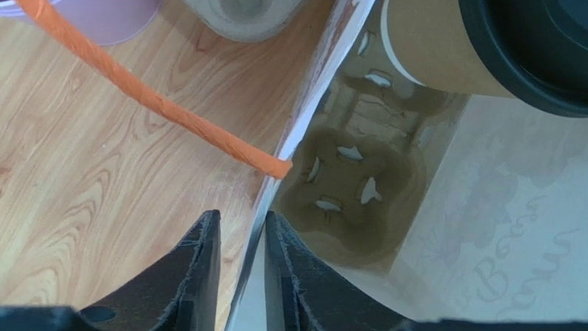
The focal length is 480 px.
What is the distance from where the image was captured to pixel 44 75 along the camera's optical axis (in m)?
0.376

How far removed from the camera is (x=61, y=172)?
38.7cm

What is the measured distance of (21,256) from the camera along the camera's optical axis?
395mm

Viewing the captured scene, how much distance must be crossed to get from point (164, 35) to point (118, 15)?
0.060m

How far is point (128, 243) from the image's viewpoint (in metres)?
0.398

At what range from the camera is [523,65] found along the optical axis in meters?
0.156

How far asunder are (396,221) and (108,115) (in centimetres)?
24.3

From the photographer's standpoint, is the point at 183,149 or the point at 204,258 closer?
the point at 204,258

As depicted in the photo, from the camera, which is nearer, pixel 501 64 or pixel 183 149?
pixel 501 64

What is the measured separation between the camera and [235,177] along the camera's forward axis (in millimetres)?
395

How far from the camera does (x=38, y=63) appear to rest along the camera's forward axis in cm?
37.4

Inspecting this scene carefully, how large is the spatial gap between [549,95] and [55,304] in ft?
1.329

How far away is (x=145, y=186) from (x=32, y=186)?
0.098m

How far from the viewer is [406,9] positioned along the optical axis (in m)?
0.208

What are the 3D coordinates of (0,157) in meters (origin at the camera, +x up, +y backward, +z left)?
(0.007, -0.383, 0.249)

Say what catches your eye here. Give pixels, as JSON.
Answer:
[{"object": "bag wall", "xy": [341, 41]}]

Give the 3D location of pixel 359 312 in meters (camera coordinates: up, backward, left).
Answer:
(-0.023, -0.077, -0.010)

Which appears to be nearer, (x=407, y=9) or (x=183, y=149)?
(x=407, y=9)
